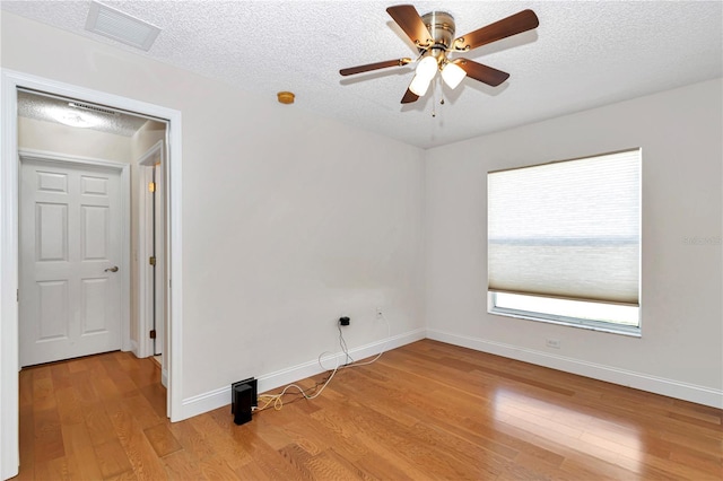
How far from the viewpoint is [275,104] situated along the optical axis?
10.0ft

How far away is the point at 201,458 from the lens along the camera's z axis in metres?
2.06

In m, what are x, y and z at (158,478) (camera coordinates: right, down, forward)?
(-1.11, 1.30, 1.89)

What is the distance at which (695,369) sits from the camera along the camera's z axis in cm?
277

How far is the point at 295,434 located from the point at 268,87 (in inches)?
103

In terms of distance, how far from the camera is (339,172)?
11.8ft

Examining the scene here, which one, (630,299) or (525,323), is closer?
(630,299)

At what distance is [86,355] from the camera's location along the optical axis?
3836 mm

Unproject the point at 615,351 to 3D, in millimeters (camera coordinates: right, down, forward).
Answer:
(2311, 1014, 3145)

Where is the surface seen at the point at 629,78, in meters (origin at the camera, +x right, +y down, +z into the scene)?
(2.05, -1.24, 2.64)

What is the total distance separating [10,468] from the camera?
1.88 m

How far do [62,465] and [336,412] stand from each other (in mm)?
1655

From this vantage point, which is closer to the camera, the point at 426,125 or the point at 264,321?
the point at 264,321

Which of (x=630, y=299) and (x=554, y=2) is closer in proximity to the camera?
(x=554, y=2)

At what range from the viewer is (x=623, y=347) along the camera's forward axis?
310cm

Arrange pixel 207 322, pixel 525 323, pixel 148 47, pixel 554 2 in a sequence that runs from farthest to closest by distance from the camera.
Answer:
pixel 525 323
pixel 207 322
pixel 148 47
pixel 554 2

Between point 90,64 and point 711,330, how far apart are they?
4.82 metres

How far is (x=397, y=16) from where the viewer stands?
4.90 ft

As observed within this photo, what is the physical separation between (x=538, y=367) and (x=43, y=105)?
5312 millimetres

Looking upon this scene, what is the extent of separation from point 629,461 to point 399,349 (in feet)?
7.88

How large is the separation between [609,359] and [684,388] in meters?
0.51

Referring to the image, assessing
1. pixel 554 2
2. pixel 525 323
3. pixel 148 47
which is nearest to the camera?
pixel 554 2

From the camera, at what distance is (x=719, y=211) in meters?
2.69
